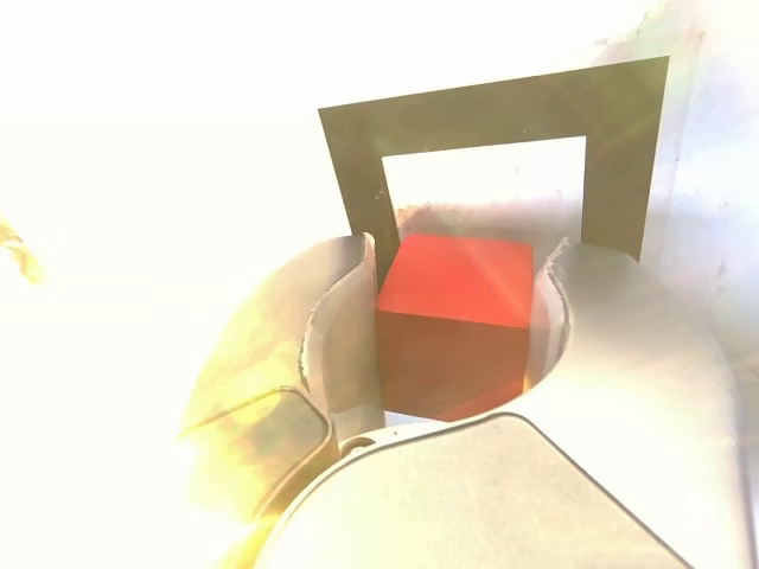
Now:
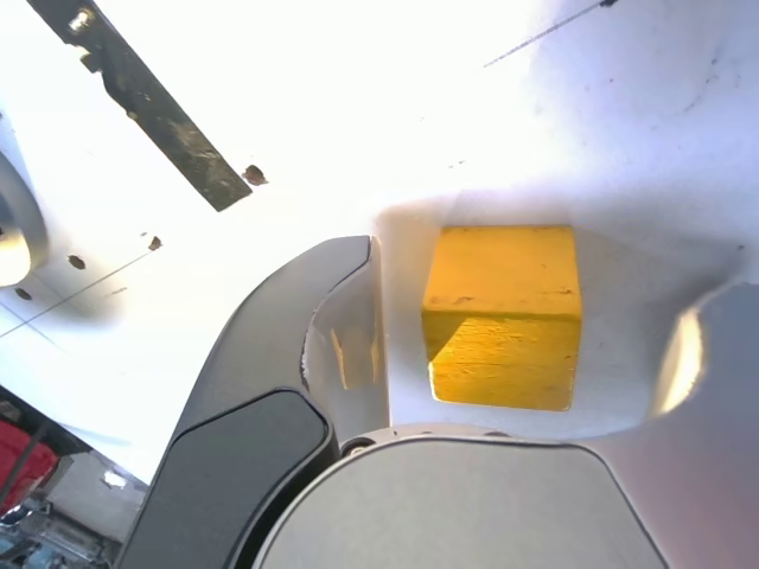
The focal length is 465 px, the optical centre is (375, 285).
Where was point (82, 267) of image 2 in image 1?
out of view
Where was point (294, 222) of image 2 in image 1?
[120, 363]
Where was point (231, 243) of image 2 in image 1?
[78, 357]
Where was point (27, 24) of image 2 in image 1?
out of view
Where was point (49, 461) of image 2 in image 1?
out of view
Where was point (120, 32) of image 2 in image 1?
[30, 256]
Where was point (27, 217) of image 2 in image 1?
out of view
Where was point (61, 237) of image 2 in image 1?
out of view
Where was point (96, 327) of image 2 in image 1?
out of view
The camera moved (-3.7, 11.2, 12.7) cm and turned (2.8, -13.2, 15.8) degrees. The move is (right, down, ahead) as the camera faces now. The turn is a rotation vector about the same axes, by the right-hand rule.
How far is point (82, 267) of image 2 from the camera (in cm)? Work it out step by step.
Same point in image 1: out of view, so can't triangulate
Depth by eye ≈ 21.4 cm
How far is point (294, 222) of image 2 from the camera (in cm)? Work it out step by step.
Same point in image 1: (120, 363)
Lens distortion: small
Without the rotation = (120, 363) rotated by (-2.8, 13.2, -15.8) degrees = (273, 427)
Shift in y = 427 − 222 = 205 px
Pixels from centre = 427 − 285 = 142 px
Depth = (focal length × move down − pixels from centre × move ahead) / shift = (465 × 11.2 − 142 × 12.7) / 205 = (5208 − 1803.4) / 205 = 3404.6 / 205 = 16.6 cm
